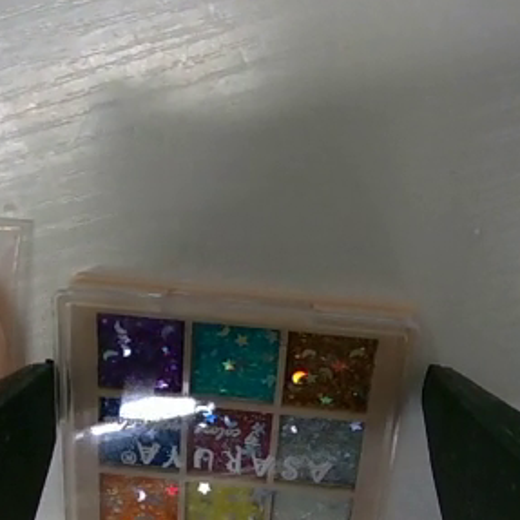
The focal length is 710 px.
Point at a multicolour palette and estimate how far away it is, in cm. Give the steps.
Location: (227, 424)
Endpoints: (63, 423), (390, 461)
Span in the image = √((390 − 63)² + (461 − 423)²) = 329 px
Physical span ≈ 7.1 cm
Depth = focal length × physical span ÷ span in the image = 710 × 7.1 ÷ 329 = 15.3 cm
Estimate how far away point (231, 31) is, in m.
0.125
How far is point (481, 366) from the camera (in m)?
0.146
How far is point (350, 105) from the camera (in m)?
0.129
